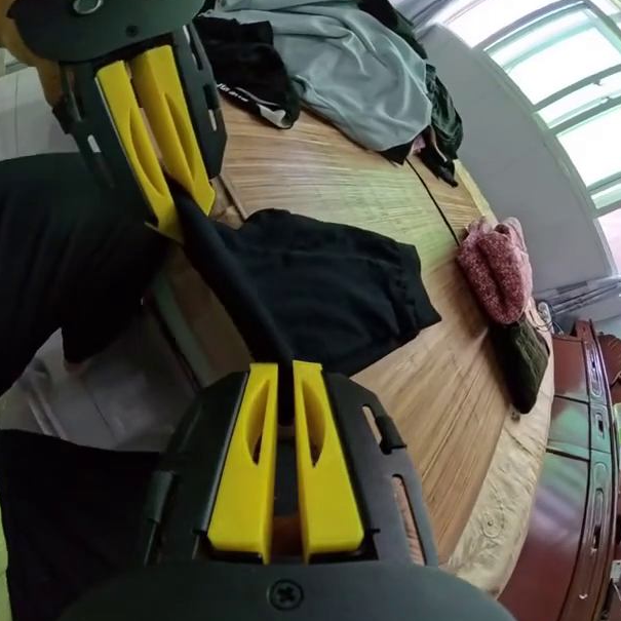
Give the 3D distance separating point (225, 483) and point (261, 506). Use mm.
12 millimetres
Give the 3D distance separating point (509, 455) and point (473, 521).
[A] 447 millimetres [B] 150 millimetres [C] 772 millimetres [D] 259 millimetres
D
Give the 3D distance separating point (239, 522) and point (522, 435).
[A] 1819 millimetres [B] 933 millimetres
B
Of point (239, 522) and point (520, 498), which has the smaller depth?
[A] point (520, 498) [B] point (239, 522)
B
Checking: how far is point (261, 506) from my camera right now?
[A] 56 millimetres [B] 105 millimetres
A
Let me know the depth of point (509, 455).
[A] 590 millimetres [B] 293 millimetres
A
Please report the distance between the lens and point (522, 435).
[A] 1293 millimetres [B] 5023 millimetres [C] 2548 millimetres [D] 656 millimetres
D
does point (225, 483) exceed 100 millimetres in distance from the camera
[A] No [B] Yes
A
